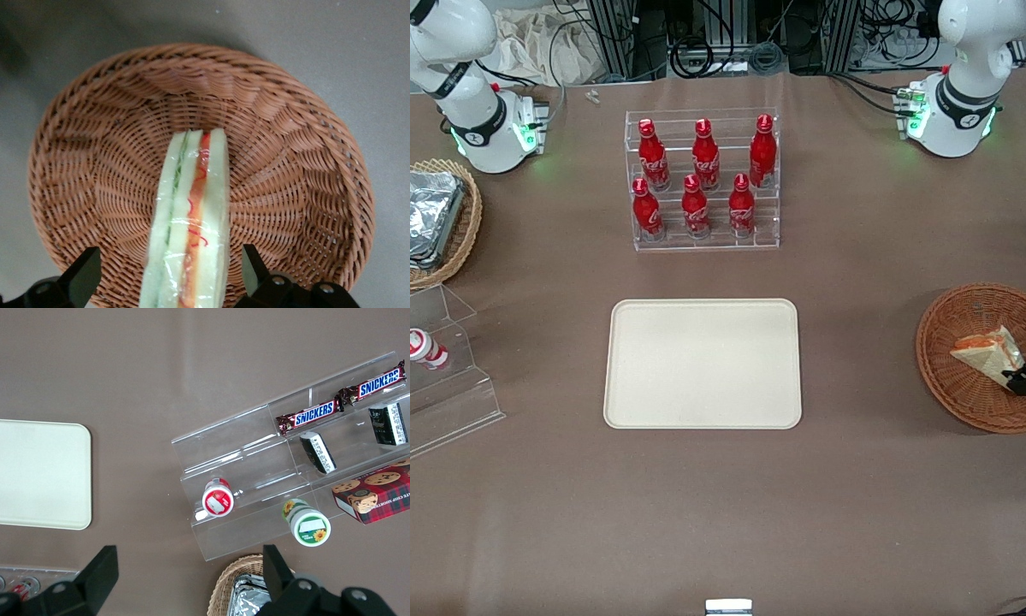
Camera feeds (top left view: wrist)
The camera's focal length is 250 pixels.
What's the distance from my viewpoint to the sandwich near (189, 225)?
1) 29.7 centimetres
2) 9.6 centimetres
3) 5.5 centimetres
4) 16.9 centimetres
4) 16.9 centimetres
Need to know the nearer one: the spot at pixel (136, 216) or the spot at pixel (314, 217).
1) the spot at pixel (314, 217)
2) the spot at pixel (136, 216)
1) the spot at pixel (314, 217)
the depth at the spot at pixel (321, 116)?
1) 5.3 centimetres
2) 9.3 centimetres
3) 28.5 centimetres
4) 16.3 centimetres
4) 16.3 centimetres
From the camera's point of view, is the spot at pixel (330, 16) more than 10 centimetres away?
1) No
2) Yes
2) Yes
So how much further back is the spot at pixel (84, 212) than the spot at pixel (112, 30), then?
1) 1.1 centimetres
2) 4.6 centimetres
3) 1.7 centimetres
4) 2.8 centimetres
2) 4.6 centimetres
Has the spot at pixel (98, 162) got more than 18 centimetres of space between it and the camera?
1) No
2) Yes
2) Yes
